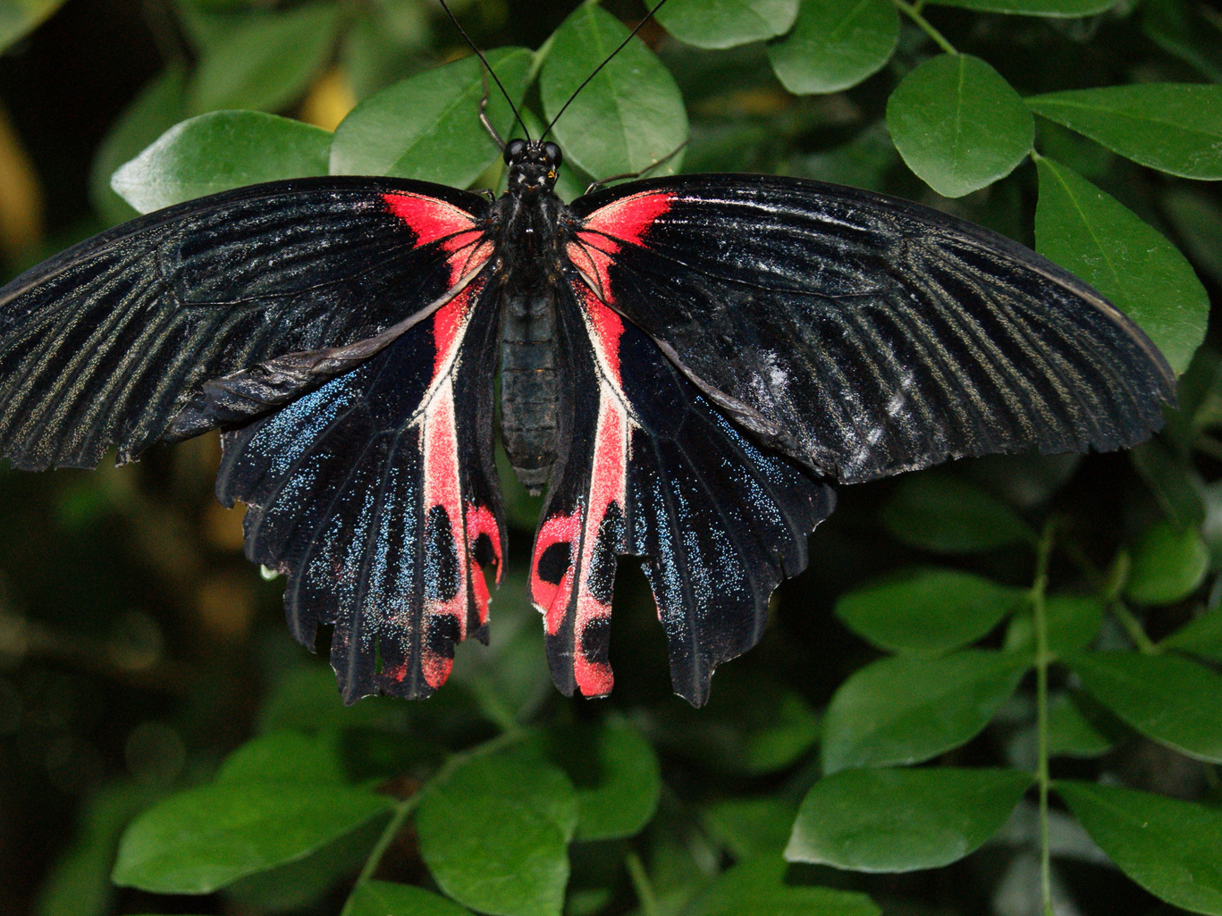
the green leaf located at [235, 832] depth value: 17.9cm
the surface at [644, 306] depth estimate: 18.3cm
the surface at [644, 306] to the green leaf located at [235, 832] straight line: 7.3cm
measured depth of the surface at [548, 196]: 18.0cm
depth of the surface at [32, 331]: 17.2cm
